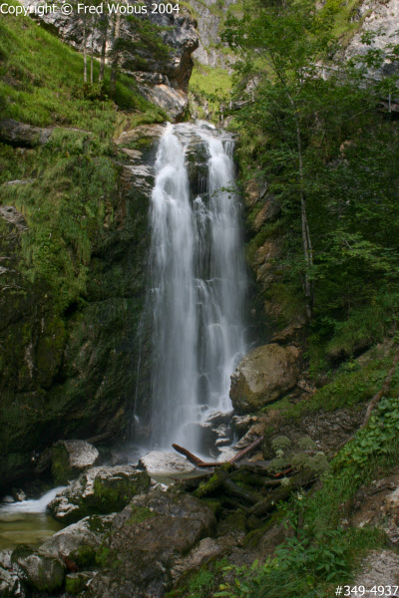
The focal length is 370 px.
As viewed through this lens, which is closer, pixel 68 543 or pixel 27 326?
pixel 68 543

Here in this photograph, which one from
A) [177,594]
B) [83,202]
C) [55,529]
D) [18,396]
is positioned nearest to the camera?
[177,594]

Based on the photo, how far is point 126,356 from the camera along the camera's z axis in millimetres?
10023

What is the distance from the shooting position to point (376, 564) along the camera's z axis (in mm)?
2707

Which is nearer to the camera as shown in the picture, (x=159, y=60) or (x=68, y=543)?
(x=68, y=543)

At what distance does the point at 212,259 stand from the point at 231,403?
4.93m

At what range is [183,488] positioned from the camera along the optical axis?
6.09 meters

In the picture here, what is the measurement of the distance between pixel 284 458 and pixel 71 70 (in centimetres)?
1873

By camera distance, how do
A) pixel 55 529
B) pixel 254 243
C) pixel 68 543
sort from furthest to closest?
pixel 254 243 > pixel 55 529 > pixel 68 543

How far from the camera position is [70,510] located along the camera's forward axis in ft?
21.5

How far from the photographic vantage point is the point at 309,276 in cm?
924

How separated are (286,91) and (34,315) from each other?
886cm

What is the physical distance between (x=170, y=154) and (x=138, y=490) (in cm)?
1215

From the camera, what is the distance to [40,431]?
8.27 metres

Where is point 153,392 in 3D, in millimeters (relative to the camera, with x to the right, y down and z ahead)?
(-1298, 2610, 10406)

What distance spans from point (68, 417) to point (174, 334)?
379 cm

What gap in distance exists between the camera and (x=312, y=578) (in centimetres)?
271

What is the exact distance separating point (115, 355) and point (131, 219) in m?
4.23

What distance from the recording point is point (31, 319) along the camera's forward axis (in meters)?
8.52

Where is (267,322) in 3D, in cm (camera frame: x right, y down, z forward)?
(215, 74, 1169)

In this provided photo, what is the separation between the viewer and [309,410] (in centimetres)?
779

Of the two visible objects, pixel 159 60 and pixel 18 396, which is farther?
pixel 159 60

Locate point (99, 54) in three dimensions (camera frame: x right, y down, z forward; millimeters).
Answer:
(-5649, -13800, 20953)
